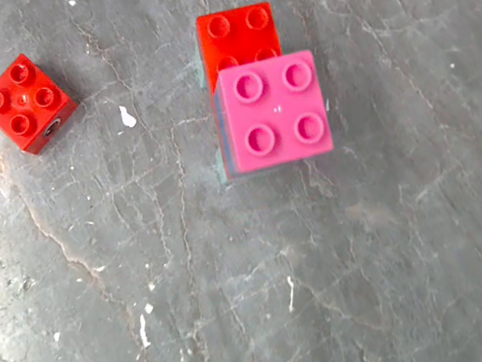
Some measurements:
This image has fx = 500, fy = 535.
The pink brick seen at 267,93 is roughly 3 centimeters across.
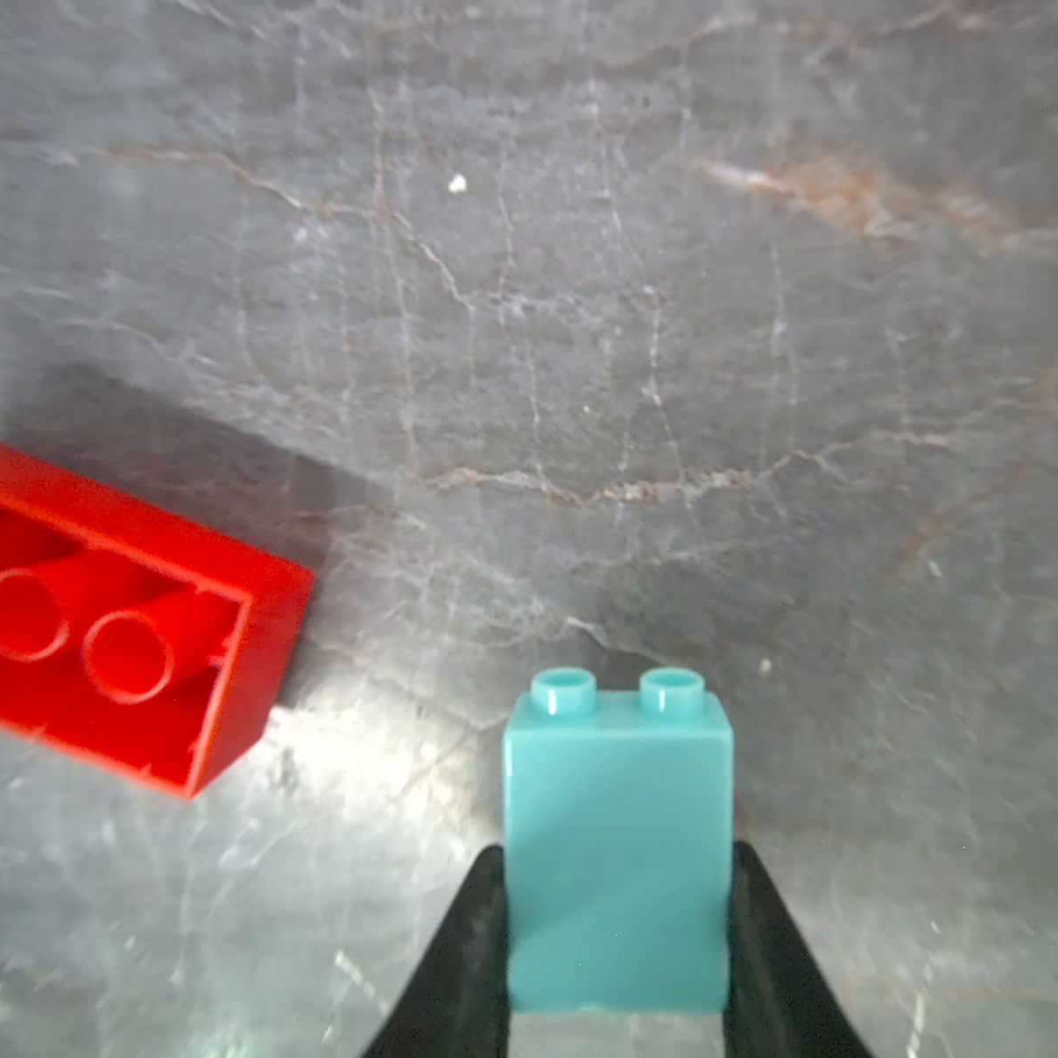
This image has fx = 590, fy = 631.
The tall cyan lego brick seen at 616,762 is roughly 3 centimeters across.
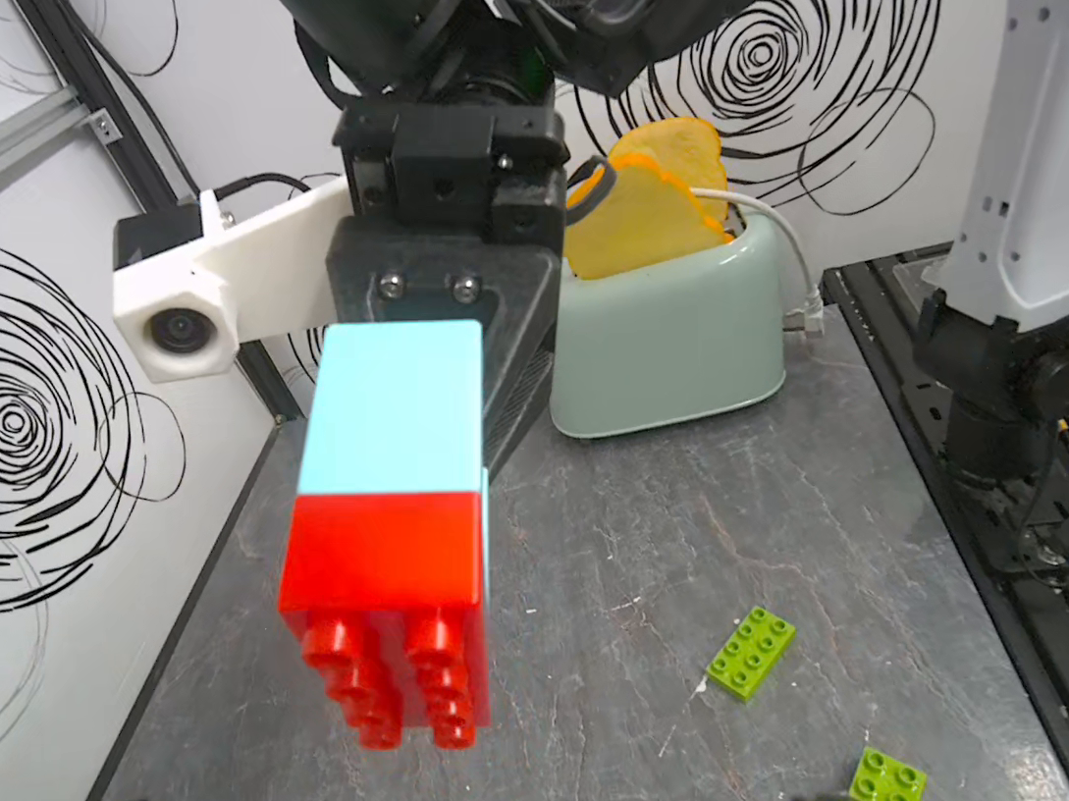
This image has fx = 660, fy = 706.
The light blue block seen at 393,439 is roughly 3 centimeters across.
